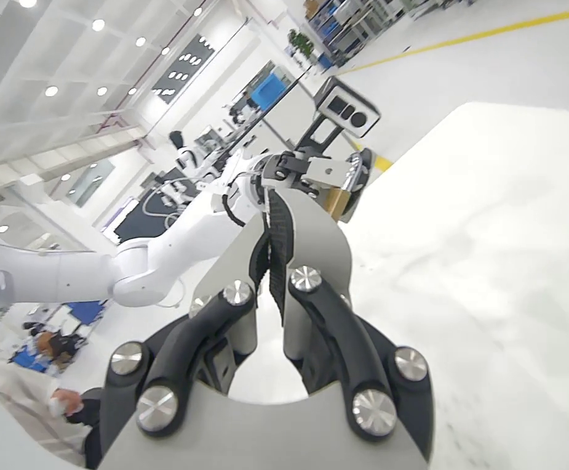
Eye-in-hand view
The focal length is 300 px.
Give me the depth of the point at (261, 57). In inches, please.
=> roughly 225.4in
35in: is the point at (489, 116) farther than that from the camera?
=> no
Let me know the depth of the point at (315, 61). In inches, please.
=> roughly 230.5in
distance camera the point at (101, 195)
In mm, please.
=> roughly 5685mm
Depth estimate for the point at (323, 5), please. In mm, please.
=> roughly 4839mm
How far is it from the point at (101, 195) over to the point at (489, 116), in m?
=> roughly 6.697m
